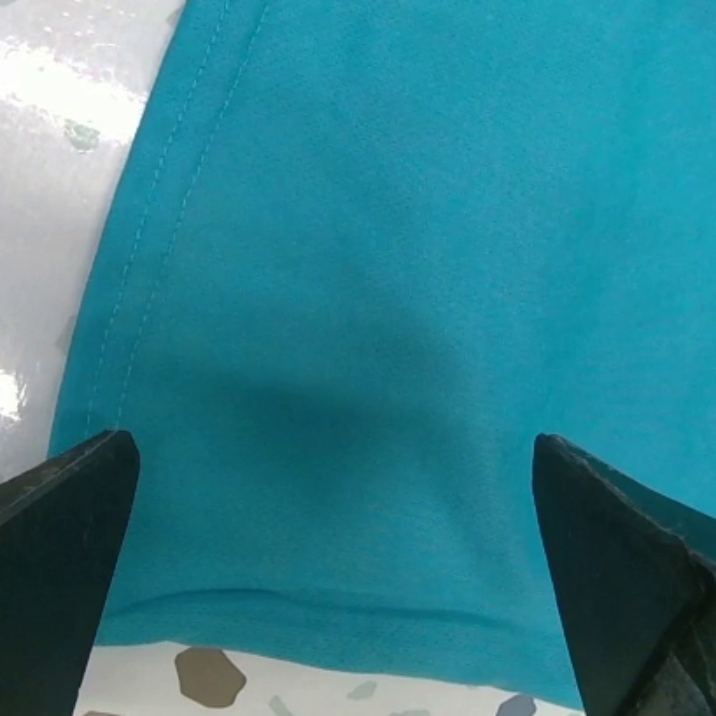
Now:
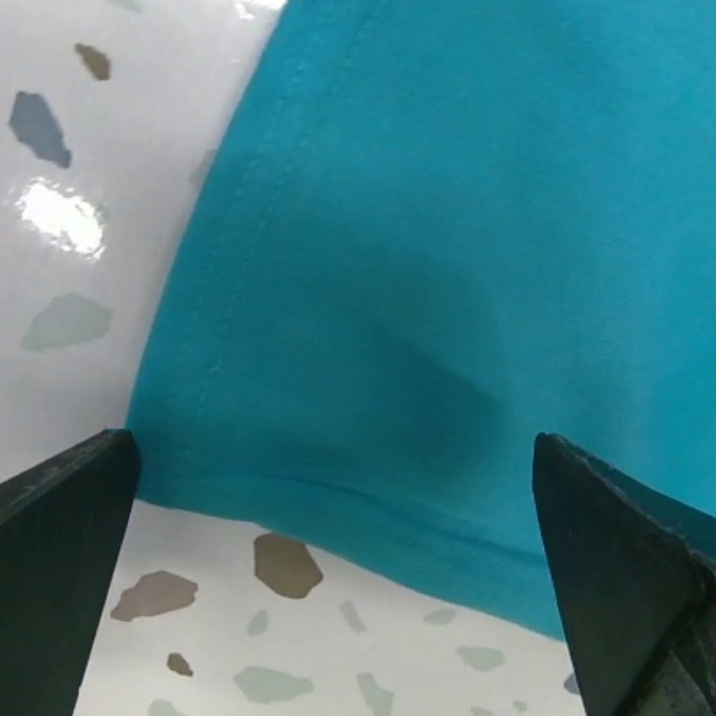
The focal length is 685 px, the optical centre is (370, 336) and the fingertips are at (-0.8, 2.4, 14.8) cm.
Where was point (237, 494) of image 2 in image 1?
[153, 619]
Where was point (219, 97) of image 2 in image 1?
[71, 271]
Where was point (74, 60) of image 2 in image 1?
out of view
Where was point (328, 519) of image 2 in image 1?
[239, 620]
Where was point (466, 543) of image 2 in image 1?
[368, 614]
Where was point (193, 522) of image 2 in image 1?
[113, 656]
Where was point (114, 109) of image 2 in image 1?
out of view
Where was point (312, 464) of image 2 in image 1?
[215, 574]
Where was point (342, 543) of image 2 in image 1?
[257, 640]
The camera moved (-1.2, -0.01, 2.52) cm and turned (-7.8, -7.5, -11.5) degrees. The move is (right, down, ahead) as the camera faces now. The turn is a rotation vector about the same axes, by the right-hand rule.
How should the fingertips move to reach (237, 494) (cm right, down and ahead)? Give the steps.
Same point in image 1: (153, 619)
Lens distortion: small
Without the rotation = (153, 619) rotated by (7.8, 7.5, 11.5) degrees = (216, 472)
Disparity in y = 472 - 494 = -22 px
Pixels from centre = 472 - 336 = 136 px
Depth = (focal length * move down - pixels from centre * move ahead) / disparity = (685 * (-0.01) - 136 * 2.52) / (-22) = (-6.85 - 342.72) / (-22) = -349.57 / (-22) = 15.9 cm
Right of the camera = (x - centre x) * depth / focal length = (237 - 370) * 15.9 / 685 = -3.1 cm
Down from the camera = (y - centre y) * depth / focal length = (494 - 336) * 15.9 / 685 = 3.7 cm
From the fingertips = (right, down, depth) - fingertips = (-3.1, 3.7, 15.9) - (-0.8, 2.4, 14.8) = (-2.3, 1.3, 1.1) cm
If I closed now, would that point be between the fingertips? maybe
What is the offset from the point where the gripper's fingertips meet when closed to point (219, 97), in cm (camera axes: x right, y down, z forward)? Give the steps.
Same point in image 1: (71, 271)
Lens distortion: small
Without the rotation = (71, 271) rotated by (7.8, 7.5, 11.5) degrees = (193, 132)
Disparity in y = 132 - 97 = 35 px
Pixels from centre = 132 - 336 = -204 px
Depth = (focal length * move down - pixels from centre * move ahead) / disparity = (685 * (-0.01) - (-204) * 2.52) / 35 = (-6.85 - (-514.08)) / 35 = 507.23 / 35 = 14.5 cm
Right of the camera = (x - centre x) * depth / focal length = (219 - 370) * 14.5 / 685 = -3.2 cm
Down from the camera = (y - centre y) * depth / focal length = (97 - 336) * 14.5 / 685 = -5.1 cm
From the fingertips = (right, down, depth) - fingertips = (-3.2, -5.1, 14.5) - (-0.8, 2.4, 14.8) = (-2.4, -7.5, -0.3) cm
If I closed now, would that point be between the fingertips? no
